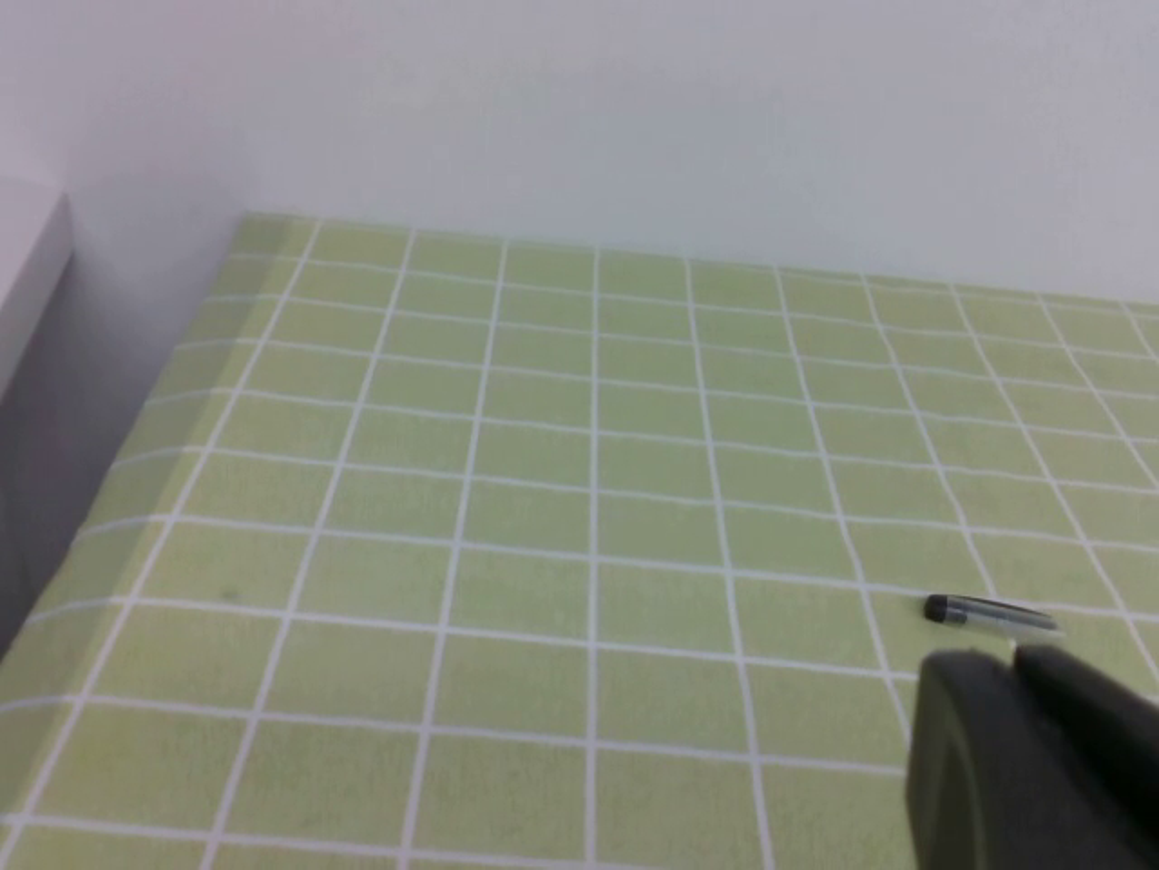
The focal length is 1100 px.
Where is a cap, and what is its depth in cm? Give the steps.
Location: (987, 611)
Opposite edges: (924, 605), (1056, 625)
Size in pixels = √((1056 - 924)² + (625 - 605)²) = 134 px
Actual size ≈ 5.0 cm
Depth = focal length · actual size / size in pixels = 1100 · 5.0 / 134 = 41.0 cm
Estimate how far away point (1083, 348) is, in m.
0.578
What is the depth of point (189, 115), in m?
0.543
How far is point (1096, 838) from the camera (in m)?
0.076
